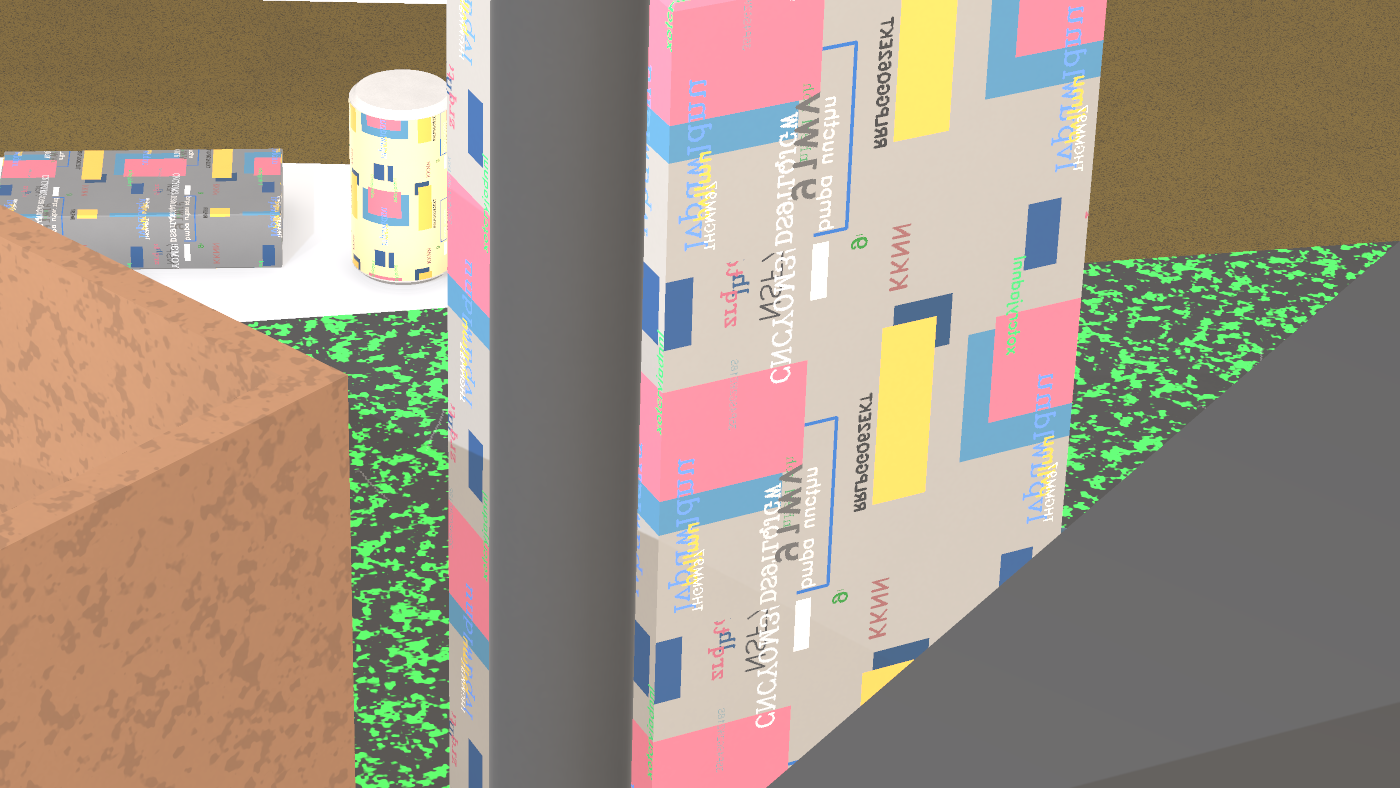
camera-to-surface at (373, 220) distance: 248.8 cm.
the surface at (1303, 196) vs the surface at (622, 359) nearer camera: The surface at (622, 359).
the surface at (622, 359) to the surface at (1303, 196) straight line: 241.8 cm.
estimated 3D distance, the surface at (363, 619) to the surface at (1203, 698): 39.0 cm.
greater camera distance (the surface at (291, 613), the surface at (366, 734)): The surface at (366, 734).
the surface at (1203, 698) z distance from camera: 37.5 cm.
